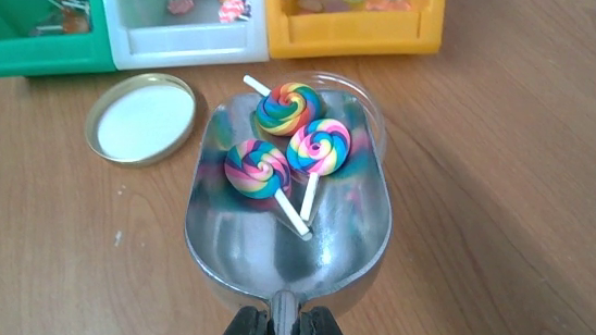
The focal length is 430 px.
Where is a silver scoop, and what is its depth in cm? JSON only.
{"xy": [248, 247], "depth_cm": 13.0}
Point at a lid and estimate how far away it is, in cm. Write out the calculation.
Pixel: (139, 122)
Endpoints: (90, 146), (193, 94)
Span in the image = √((193 - 90)² + (146 - 94)²) = 115 px
Physical span ≈ 8.6 cm
Depth = focal length · physical span / span in the image = 430 · 8.6 / 115 = 32.2 cm
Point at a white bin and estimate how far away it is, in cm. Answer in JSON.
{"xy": [148, 37], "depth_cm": 32.0}
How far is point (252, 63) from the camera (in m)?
0.35
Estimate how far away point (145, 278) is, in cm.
26.0
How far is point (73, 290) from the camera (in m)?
0.26
